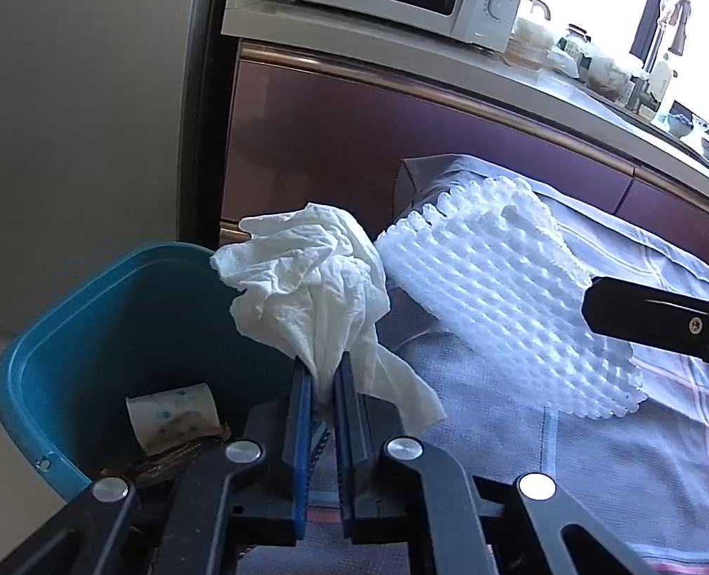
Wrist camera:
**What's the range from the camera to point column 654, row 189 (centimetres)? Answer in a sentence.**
The camera is 68.0 centimeters from point column 654, row 189.

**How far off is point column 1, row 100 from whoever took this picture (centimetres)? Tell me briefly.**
Roughly 45.7 centimeters.

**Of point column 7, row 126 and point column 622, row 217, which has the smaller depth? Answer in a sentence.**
Point column 7, row 126 is closer.

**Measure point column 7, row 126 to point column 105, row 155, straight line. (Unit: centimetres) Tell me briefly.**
Around 20.2 centimeters, point to point.

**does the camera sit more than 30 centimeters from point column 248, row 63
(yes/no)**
yes

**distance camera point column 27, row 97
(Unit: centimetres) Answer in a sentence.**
The depth is 46.2 centimeters.

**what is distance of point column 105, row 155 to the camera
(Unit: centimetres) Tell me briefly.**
About 53.9 centimeters.

